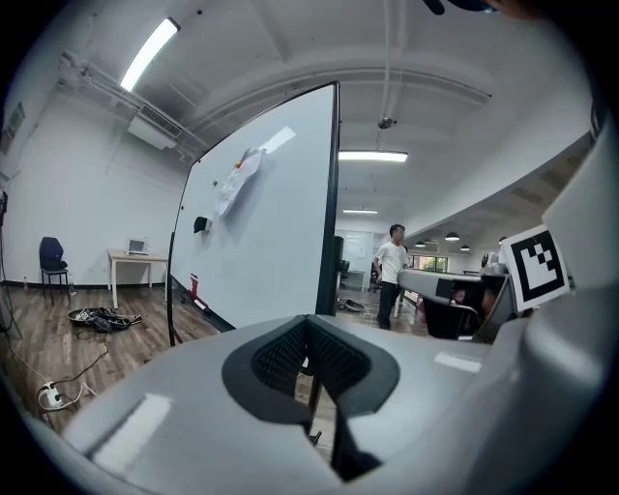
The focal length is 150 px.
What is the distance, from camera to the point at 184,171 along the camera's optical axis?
7.996 feet

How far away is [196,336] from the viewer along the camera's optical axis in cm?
120.8

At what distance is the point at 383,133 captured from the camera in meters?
2.203

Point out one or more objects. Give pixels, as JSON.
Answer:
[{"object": "small table", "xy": [135, 258]}]

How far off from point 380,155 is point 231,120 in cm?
276.5

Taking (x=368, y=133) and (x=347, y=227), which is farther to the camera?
(x=347, y=227)

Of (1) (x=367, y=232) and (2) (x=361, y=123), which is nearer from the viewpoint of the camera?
(2) (x=361, y=123)

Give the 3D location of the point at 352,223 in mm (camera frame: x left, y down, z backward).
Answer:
(-1910, -857, -5806)

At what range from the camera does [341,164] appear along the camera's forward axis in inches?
136.64

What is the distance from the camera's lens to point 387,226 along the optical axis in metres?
5.452

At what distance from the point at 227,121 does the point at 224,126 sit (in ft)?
0.519

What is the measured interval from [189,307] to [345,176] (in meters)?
4.803

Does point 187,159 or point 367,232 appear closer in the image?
point 187,159

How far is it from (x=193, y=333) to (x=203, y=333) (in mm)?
112

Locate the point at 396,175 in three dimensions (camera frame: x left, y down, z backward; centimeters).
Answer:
(-250.8, -193.2, -347.1)

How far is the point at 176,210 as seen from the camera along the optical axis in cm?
246.9

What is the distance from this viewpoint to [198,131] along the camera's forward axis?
2041 millimetres

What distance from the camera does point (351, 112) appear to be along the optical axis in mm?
1896
